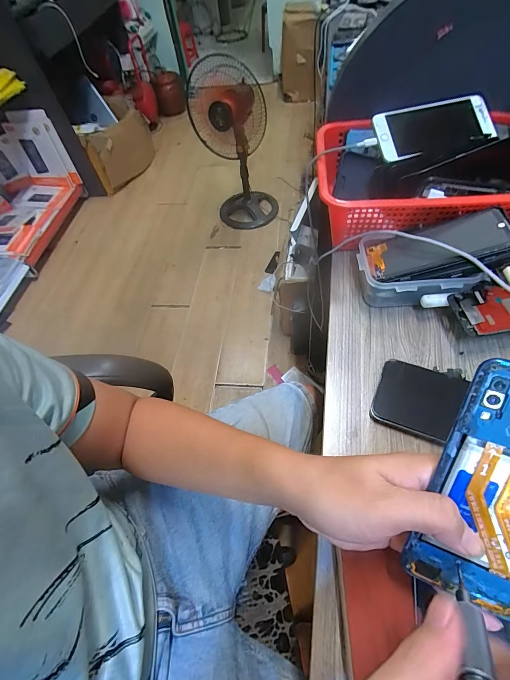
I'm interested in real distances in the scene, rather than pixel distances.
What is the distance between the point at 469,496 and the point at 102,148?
2.34 meters

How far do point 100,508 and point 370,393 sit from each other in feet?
1.01

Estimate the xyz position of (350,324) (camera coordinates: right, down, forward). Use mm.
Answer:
(128, -18, 412)

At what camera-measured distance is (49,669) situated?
20.8 centimetres

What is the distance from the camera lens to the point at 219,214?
1.84 metres

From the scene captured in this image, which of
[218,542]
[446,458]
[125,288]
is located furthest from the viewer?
[125,288]

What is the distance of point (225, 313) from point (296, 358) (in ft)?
1.30

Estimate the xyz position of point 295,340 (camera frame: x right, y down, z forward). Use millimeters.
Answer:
(175, 9, 1283)

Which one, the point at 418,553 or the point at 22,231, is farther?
the point at 22,231

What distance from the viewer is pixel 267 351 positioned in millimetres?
1286

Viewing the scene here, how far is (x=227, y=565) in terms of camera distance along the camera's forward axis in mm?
415

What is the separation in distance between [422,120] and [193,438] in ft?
1.72

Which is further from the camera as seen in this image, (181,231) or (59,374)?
(181,231)

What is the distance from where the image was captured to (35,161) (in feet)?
6.35

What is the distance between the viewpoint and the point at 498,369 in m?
0.17

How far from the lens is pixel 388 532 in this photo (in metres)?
0.18

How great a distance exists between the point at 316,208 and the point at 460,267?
80.9cm

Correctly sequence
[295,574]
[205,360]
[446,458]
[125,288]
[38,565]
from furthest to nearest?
1. [125,288]
2. [205,360]
3. [295,574]
4. [38,565]
5. [446,458]

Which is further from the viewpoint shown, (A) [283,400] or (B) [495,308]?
(A) [283,400]

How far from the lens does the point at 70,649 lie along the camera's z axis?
0.732 feet

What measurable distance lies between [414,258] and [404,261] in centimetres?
1.1

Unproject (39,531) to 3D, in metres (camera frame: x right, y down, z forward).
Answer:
(-0.167, 0.150, 0.243)

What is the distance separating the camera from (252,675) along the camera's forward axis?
0.35m
